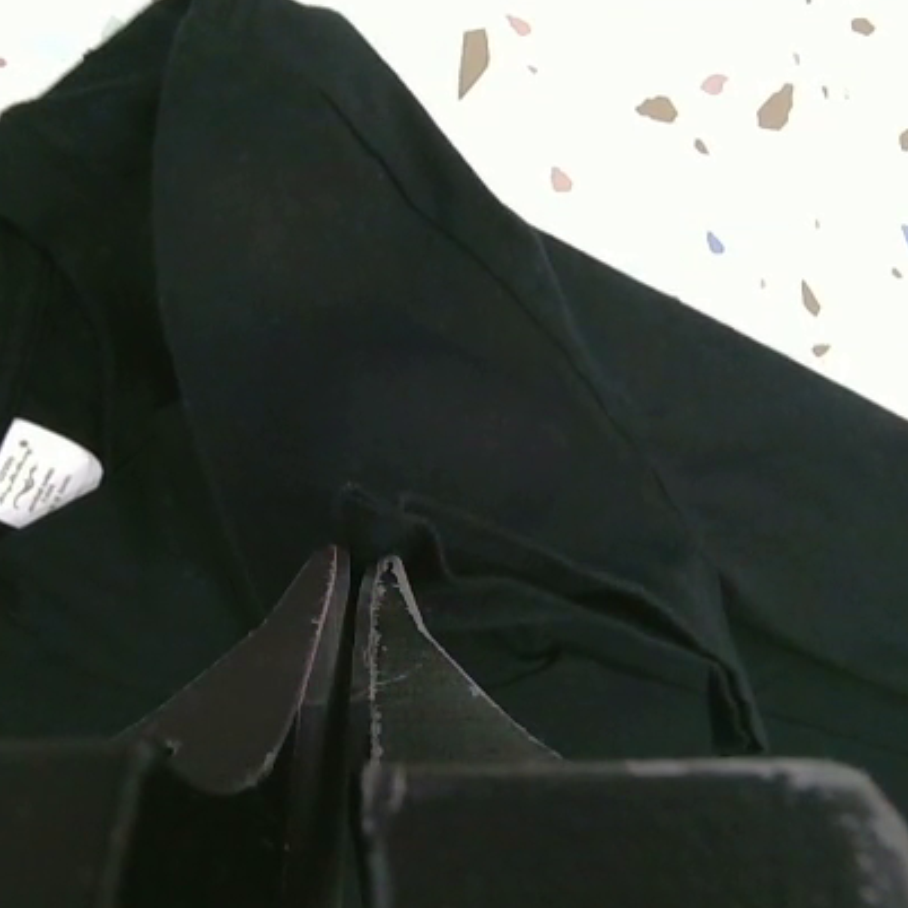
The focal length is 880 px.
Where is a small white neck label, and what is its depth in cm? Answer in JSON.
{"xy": [41, 470], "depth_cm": 26.3}
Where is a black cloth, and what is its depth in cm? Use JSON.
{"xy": [222, 263], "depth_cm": 26.9}
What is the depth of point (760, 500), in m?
0.354
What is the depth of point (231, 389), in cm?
27.0
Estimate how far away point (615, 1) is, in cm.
32.5
